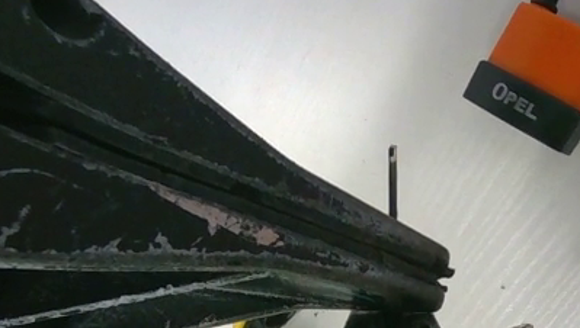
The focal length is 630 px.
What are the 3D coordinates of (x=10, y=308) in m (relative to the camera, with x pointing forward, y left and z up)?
(0.115, 0.047, -0.025)

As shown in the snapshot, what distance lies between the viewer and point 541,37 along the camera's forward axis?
8.57 inches

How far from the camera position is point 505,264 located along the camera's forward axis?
0.804 feet

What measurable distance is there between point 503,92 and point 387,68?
0.242 feet

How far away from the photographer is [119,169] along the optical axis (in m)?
0.090

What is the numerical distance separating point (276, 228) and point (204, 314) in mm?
41

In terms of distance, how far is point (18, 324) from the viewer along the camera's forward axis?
12.1cm

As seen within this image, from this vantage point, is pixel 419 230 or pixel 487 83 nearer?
pixel 487 83

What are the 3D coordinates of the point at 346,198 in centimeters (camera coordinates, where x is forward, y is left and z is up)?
(11.0, -1.0, -0.6)

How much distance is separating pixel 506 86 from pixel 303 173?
0.466 ft

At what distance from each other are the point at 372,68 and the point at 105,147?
21.5 cm

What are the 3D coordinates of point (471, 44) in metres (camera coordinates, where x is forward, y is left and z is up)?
(0.258, -0.076, 0.050)

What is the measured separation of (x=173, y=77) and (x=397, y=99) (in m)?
0.197

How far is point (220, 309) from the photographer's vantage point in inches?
5.18

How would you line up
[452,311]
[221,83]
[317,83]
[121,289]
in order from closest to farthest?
[121,289], [452,311], [317,83], [221,83]

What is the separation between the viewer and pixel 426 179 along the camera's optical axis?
27.1 centimetres

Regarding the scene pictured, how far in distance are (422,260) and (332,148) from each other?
0.193 m

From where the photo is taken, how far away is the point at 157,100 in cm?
9.5

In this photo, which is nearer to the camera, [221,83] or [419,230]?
[419,230]

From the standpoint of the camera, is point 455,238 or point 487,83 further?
point 455,238

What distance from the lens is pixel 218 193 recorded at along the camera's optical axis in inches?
3.84

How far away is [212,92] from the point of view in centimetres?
36.6

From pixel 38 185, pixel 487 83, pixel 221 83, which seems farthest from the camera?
pixel 221 83
